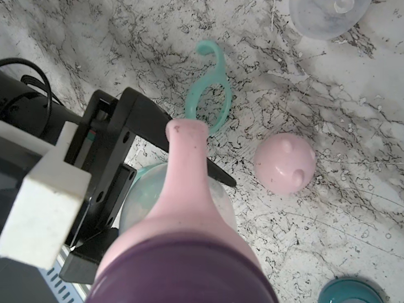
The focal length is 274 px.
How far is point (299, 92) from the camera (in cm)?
32.9
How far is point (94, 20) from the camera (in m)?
0.400
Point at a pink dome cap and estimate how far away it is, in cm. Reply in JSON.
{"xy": [283, 164], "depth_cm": 28.7}
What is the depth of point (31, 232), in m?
0.097
